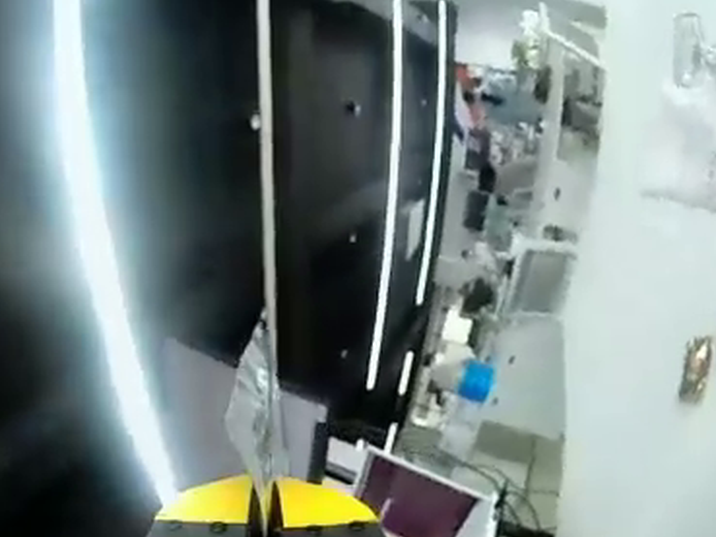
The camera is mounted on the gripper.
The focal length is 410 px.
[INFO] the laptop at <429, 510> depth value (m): 0.6
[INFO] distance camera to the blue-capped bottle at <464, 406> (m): 3.1
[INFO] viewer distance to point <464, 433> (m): 3.2
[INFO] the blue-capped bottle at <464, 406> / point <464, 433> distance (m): 0.3
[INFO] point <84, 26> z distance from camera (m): 1.5
